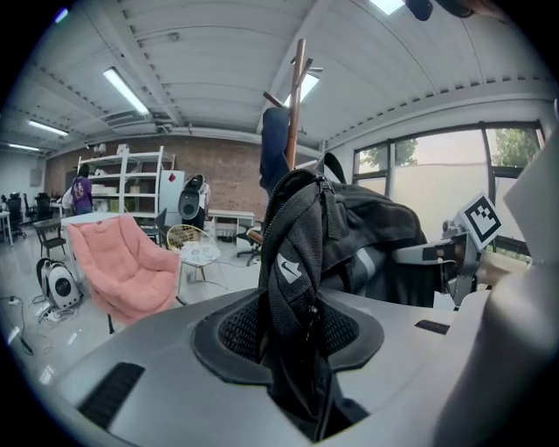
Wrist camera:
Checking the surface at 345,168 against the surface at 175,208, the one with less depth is the surface at 175,208.
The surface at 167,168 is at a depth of 7.9 feet.
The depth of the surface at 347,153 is 9.2 feet.
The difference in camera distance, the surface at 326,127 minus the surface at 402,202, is 1.8 feet.
